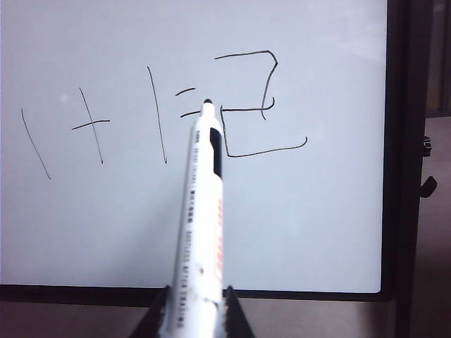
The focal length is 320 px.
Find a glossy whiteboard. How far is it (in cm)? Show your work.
Position in the image: (317, 225)
Edges: (5, 142), (382, 146)
Size in the image = sqrt((382 - 5)**2 + (146 - 142)**2) = 377 px
Actual size ~ 51.8 cm
Depth = focal length * actual size / size in the image = 320 * 51.8 / 377 = 44.0 cm
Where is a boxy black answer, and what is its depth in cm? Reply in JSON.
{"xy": [246, 110], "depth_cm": 38.7}
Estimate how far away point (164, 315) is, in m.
0.083
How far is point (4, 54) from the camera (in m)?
0.412
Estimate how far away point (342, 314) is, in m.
0.526
